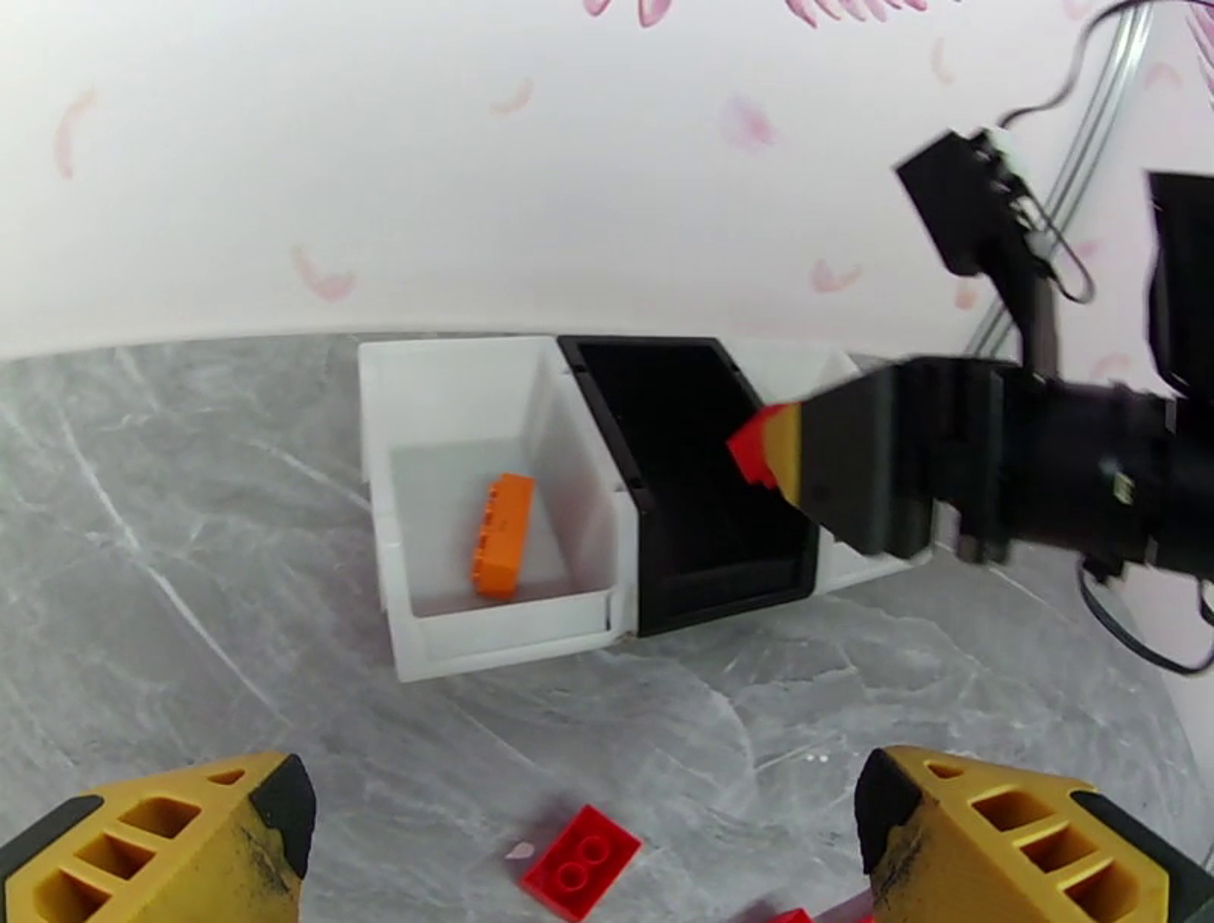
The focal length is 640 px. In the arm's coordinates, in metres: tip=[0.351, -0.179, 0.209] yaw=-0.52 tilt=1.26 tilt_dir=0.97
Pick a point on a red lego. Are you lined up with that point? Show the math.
Red lego: at (592, 850)
Where the gripper would land, going straight down: (483, 903)
Gap right in the picture ≈ 0.046 m
Gap up in the picture ≈ 0.026 m
Picture right, in the arm's axes = (cos(yaw), sin(yaw)) = (cos(-0.52), sin(-0.52)) = (0.868, -0.497)
Picture up, in the arm's axes = (-sin(yaw), cos(yaw)) = (0.497, 0.868)
Move = gap right × picture right + gap up × picture up = 0.046 × (0.868, -0.497) + 0.026 × (0.497, 0.868) = (0.053, 0.000) m
New position = tip + move = (0.351, -0.179) + (0.053, 0.000) = (0.404, -0.179) m
Length of the move = √(0.053² + 0.000²) = 0.053 m
Lined up (within 0.02 m)? 0.053 ≥ 0.02, so no
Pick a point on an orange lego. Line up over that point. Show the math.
Orange lego: at (507, 510)
Where the gripper would land, going straight down: (483, 903)
Gap right in the picture ≈ -0.006 m (measured parallel to the ground, though from here the point appears right of the landing spot)
Gap up in the picture ≈ 0.201 m
Picture right, in the arm's axes = (cos(yaw), sin(yaw)) = (cos(-0.52), sin(-0.52)) = (0.868, -0.497)
Picture up, in the arm's axes = (-sin(yaw), cos(yaw)) = (0.497, 0.868)
Move = gap right × picture right + gap up × picture up = -0.006 × (0.868, -0.497) + 0.201 × (0.497, 0.868) = (0.095, 0.177) m
New position = tip + move = (0.351, -0.179) + (0.095, 0.177) = (0.446, -0.002) m
Length of the move = √(0.095² + 0.177²) = 0.201 m
Lined up already (within 0.02 m)? 0.201 ≥ 0.02, so no
